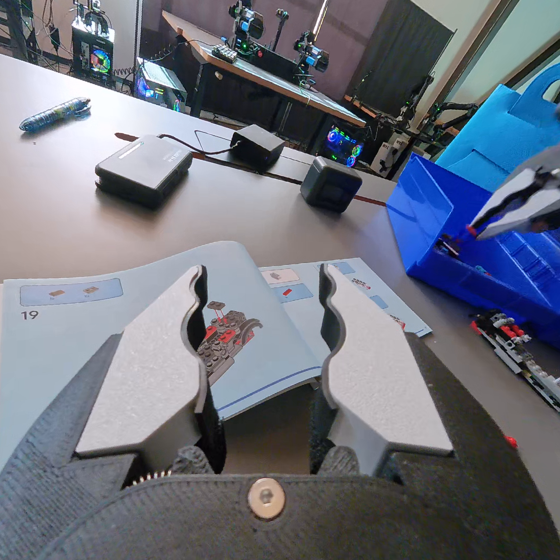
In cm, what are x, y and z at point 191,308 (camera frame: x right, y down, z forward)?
(-3.1, 1.0, 10.0)

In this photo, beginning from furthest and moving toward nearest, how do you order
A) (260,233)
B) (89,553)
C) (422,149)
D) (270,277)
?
(422,149) > (260,233) > (270,277) > (89,553)

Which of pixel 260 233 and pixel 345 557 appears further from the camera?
pixel 260 233

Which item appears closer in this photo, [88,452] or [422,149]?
[88,452]

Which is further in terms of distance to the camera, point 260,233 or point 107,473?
point 260,233

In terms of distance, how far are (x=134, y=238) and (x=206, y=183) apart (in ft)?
0.52

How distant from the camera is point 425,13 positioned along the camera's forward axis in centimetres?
378.9

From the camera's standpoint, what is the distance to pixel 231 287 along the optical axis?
0.21 metres

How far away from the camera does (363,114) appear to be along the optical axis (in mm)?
3664

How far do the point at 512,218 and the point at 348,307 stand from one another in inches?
17.54

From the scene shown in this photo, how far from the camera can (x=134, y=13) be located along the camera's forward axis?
264.2 centimetres

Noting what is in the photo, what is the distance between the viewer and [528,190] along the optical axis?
0.43 m

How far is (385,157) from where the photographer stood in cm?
466.7

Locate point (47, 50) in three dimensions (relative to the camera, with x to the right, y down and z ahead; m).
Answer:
(-1.898, -1.852, 2.436)

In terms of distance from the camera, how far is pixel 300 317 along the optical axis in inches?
10.26

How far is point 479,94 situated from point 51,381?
647.6 centimetres

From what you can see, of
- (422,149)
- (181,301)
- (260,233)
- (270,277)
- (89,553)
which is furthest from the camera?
(422,149)

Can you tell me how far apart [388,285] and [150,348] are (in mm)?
344

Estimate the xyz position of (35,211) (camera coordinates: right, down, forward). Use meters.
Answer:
(-0.191, -0.052, 0.224)

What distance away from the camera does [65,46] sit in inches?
100.22

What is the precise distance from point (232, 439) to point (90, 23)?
9.728 ft

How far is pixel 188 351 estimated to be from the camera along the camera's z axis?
83 mm

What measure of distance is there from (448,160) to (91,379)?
890 millimetres
